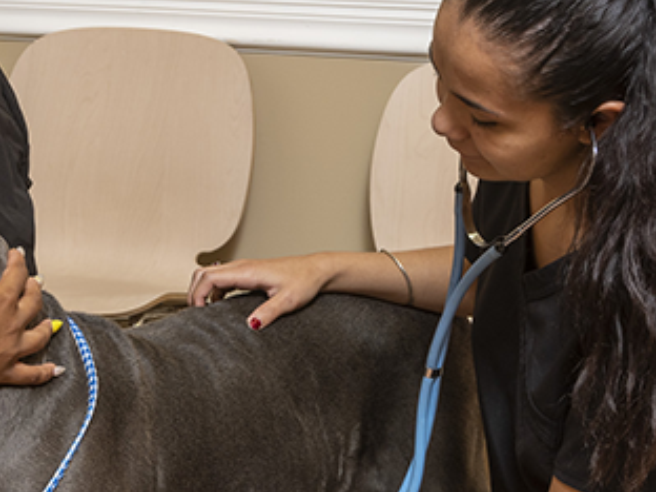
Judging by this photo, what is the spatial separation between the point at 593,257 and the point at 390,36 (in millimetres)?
1846

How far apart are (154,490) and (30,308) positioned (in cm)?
32

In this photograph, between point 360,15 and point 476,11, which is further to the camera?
point 360,15

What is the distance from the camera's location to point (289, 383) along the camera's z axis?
2093 mm

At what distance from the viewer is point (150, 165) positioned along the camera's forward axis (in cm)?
340

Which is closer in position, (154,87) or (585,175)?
(585,175)

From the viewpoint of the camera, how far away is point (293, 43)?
342 cm

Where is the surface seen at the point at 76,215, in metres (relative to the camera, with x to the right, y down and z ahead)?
(-0.63, -0.08, 3.40)

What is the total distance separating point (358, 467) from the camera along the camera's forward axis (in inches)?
88.0

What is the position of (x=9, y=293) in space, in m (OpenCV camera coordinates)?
(-0.39, 0.06, 1.64)

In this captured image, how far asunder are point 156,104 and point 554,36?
6.46 ft

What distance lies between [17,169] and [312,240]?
4.67 ft

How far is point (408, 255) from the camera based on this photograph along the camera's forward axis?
89.9 inches

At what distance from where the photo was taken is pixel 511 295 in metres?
1.90

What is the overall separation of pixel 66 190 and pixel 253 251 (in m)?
0.52

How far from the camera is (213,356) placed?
2014 millimetres

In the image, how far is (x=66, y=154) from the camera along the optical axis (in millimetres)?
3417

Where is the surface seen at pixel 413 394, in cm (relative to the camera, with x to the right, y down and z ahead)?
(13, 24, 223)

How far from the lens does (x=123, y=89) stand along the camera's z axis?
11.2ft

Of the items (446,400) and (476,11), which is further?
(446,400)

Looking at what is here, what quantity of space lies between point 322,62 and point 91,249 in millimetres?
741

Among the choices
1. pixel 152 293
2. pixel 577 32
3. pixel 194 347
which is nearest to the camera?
pixel 577 32

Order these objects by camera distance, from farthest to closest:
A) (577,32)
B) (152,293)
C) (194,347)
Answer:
(152,293), (194,347), (577,32)
